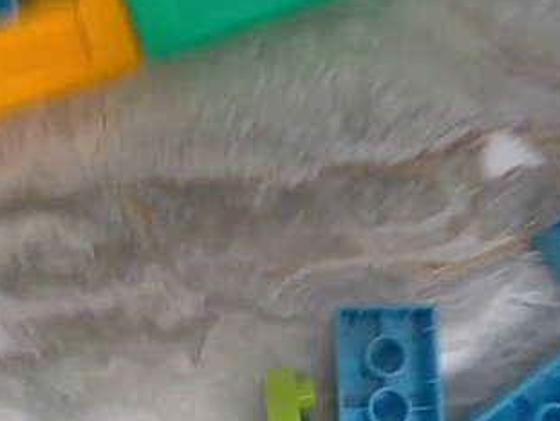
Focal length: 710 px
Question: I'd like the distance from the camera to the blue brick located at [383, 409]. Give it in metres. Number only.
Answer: 0.221

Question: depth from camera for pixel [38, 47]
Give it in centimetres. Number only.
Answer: 23.0

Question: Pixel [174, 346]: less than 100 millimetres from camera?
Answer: no

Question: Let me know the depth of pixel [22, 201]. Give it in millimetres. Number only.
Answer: 258

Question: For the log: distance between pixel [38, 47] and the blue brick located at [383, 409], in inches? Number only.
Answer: 6.3

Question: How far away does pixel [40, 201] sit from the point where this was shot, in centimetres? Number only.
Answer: 25.8

